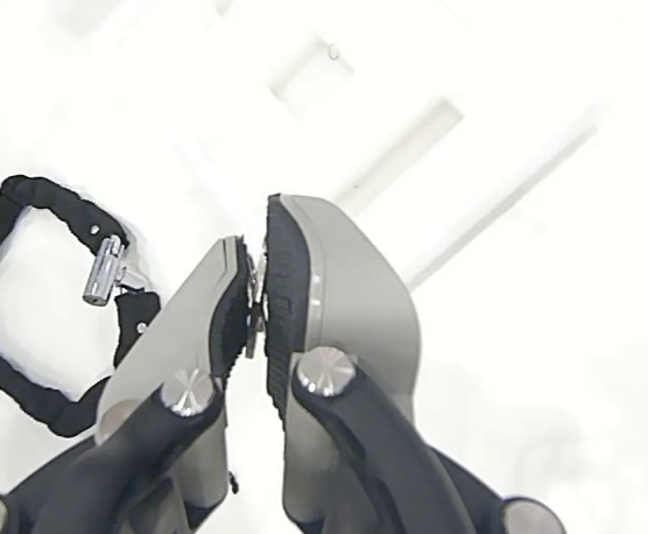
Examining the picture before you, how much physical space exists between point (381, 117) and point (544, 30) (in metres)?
0.11

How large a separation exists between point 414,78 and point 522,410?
210mm

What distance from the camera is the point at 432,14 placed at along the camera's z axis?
345 millimetres

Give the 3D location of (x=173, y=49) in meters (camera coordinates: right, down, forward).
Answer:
(-0.113, -0.160, 0.392)

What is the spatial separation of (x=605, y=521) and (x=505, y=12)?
307 millimetres

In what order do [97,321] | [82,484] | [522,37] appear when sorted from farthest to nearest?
[97,321], [522,37], [82,484]

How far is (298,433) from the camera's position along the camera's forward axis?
0.09m

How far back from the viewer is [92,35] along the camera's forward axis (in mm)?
462

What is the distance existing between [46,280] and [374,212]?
0.965 ft

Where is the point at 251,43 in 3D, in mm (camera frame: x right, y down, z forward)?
(-53, -157, 379)

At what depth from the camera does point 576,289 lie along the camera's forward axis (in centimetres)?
32.9

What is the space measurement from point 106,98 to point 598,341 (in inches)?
16.09

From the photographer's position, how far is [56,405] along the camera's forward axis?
0.41 meters

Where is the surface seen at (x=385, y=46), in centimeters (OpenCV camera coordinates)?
(3.8, -14.3, 35.3)

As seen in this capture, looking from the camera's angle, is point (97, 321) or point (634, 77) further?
point (97, 321)

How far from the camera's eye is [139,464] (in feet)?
0.25

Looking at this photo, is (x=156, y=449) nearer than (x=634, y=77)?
Yes

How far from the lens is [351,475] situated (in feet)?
0.27

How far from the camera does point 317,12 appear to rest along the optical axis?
0.37 meters

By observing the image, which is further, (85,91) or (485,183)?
(85,91)

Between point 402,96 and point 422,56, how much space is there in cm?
2.8

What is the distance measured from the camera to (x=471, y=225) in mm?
325

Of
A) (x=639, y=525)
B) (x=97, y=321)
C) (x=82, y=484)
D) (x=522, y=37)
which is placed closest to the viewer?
(x=82, y=484)
